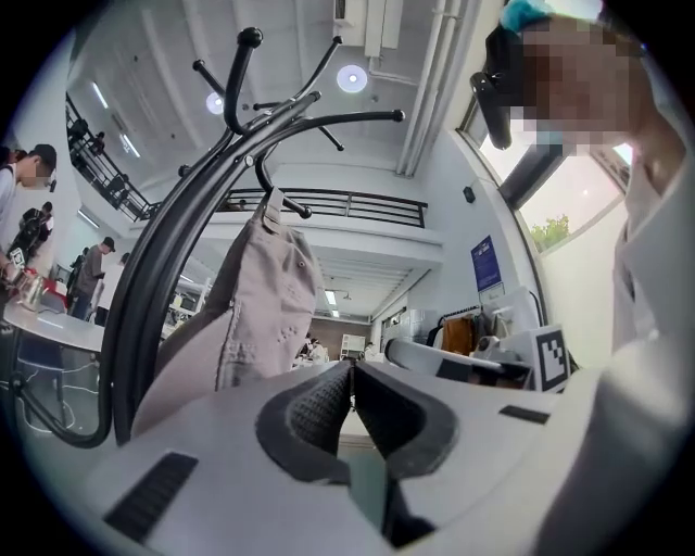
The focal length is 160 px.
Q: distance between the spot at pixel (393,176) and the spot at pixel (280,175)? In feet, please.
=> 8.5
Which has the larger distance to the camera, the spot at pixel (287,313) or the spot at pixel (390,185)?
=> spot at pixel (390,185)
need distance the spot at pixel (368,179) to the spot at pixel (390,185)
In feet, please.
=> 1.6
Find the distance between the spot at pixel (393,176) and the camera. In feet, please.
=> 10.7
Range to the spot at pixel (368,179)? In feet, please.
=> 10.5
